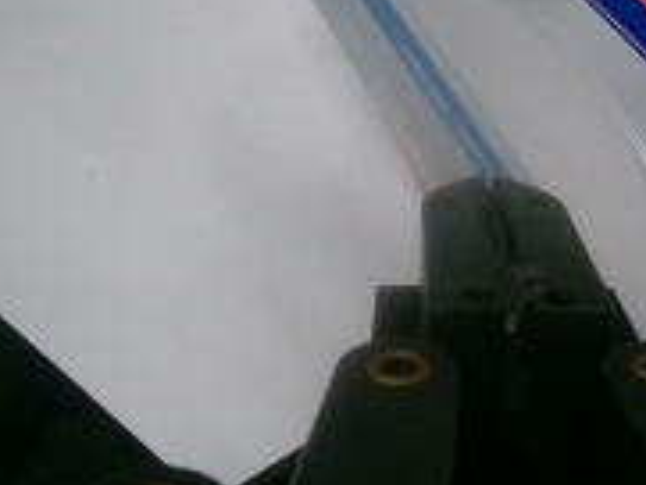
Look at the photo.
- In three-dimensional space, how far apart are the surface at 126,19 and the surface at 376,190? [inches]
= 4.6
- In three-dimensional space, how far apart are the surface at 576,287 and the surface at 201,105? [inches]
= 7.0
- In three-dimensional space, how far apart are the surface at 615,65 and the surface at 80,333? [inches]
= 6.0
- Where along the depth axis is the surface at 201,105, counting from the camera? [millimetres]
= 239
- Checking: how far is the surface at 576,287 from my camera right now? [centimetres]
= 7.9
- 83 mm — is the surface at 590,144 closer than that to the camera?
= No
